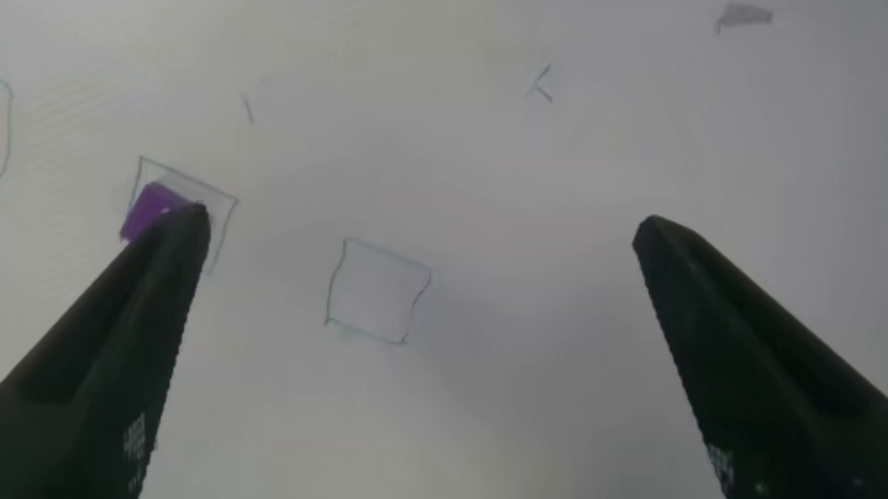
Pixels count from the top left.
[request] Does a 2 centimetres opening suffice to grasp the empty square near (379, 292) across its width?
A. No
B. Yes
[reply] A.
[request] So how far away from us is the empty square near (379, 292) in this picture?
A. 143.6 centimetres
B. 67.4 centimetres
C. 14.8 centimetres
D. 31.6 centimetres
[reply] D.
